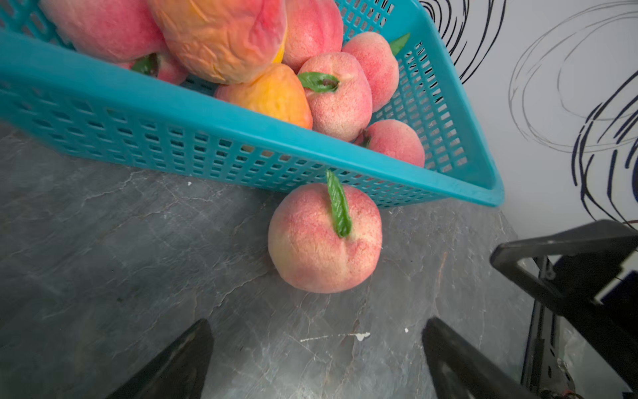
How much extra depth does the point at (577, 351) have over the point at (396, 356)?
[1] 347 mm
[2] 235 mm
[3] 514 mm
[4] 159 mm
[4]
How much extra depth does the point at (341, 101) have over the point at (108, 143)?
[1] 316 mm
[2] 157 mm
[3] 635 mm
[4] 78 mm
[4]
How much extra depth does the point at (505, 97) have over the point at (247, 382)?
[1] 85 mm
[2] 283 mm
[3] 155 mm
[2]
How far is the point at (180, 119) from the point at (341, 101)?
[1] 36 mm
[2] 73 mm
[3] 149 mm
[3]
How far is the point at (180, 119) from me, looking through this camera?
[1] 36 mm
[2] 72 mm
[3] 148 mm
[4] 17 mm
[2]
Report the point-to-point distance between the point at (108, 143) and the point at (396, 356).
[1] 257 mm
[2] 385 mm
[1]
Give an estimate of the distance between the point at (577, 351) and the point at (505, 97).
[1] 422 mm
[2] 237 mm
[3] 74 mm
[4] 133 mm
[1]
